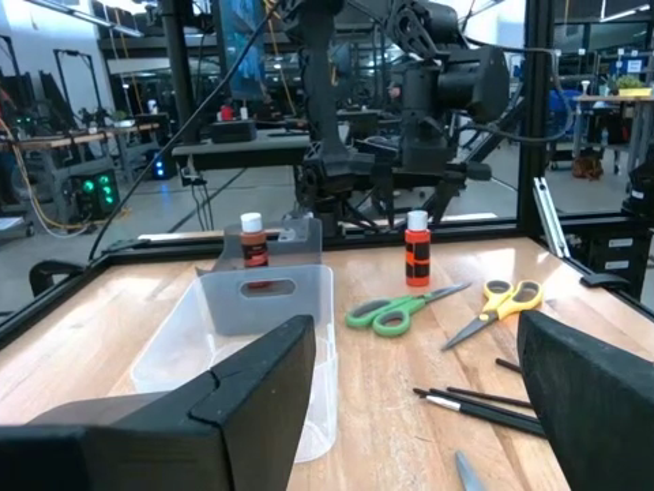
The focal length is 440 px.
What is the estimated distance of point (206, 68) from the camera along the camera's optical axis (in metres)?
1.246

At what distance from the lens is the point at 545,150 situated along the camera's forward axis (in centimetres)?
71.2

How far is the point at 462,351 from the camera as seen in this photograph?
43.5 centimetres

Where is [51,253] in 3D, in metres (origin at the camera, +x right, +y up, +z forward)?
(-2.193, -0.062, 3.756)

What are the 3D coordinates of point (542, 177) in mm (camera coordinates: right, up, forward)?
(369, 115, 718)

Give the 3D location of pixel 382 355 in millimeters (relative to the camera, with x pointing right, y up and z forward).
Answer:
(57, -111, 444)

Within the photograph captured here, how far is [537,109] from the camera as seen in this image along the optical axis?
68.9 centimetres

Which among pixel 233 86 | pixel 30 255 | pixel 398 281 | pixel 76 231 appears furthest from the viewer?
pixel 76 231

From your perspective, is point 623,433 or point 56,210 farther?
point 56,210

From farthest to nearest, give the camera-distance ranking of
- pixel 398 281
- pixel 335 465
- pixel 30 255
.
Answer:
pixel 30 255
pixel 398 281
pixel 335 465

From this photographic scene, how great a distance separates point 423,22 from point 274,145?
73.7 centimetres

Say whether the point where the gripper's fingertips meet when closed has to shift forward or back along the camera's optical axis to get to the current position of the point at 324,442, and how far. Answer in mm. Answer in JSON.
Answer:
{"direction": "forward", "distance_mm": 224}

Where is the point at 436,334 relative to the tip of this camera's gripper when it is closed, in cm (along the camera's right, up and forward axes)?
(9.8, -7.7, 36.3)

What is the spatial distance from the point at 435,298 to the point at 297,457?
0.295m

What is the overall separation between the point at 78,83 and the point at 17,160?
1.095 meters

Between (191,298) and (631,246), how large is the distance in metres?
0.747

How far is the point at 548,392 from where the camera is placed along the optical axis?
86mm

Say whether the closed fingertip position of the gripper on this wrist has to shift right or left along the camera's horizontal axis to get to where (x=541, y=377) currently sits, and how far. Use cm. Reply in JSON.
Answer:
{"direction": "right", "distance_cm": 2.4}

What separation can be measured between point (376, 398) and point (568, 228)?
0.560m

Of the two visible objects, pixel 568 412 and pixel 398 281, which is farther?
pixel 398 281

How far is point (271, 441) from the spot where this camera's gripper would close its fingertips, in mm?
46

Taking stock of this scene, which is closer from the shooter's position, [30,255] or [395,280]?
[395,280]

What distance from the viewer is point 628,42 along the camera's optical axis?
407.6 cm

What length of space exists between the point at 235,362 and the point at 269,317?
0.422m

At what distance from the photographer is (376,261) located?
708 mm

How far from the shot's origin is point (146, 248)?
2.632 ft

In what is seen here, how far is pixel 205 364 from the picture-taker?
0.459 m
